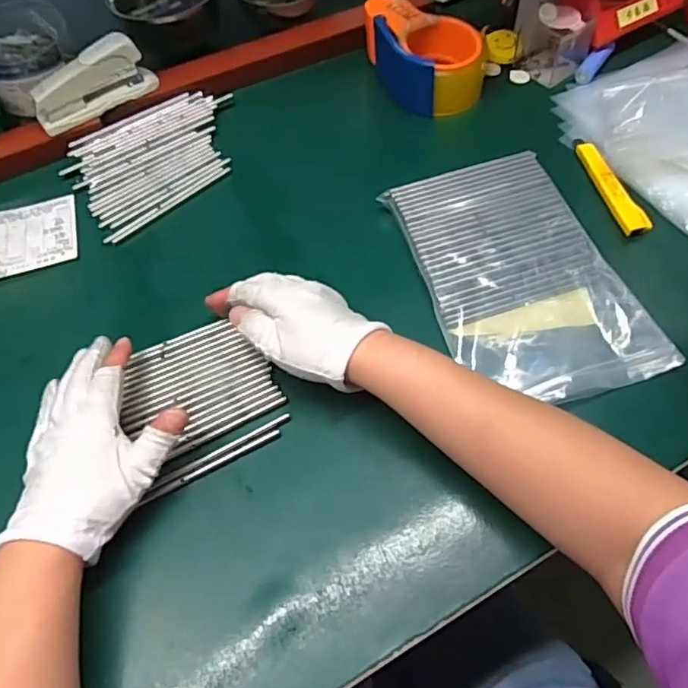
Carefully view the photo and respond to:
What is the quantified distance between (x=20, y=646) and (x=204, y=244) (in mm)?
340

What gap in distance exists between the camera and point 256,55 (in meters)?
0.64

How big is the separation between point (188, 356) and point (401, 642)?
0.26 meters

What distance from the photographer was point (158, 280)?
1.671 ft

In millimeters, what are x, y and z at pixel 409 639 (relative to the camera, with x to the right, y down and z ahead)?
(39, 178, 341)

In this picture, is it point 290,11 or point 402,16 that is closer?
point 402,16

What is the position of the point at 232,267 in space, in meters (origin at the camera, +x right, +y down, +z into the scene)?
(-0.102, -0.069, 0.519)

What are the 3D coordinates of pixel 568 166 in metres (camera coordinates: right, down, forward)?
(0.220, -0.174, 0.550)

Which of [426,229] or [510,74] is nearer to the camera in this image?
[426,229]

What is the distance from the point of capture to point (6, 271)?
1.719ft

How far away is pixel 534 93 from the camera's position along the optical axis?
23.66 inches

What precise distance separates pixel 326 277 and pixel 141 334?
0.546 ft

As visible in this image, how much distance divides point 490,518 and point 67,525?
263 millimetres

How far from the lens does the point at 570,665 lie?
20.43 inches

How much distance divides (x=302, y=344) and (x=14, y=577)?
0.708 feet

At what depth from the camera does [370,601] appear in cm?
35.3

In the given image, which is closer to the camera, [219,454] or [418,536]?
[418,536]

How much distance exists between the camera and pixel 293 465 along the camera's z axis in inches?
16.05

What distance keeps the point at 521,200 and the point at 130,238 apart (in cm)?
35.8

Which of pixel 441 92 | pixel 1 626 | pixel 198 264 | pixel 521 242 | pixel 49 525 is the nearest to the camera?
pixel 1 626

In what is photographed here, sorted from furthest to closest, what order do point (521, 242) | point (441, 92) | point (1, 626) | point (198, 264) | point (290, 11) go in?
1. point (290, 11)
2. point (441, 92)
3. point (198, 264)
4. point (521, 242)
5. point (1, 626)

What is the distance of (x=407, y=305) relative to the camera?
1.550 ft

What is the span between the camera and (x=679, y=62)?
59.9 centimetres
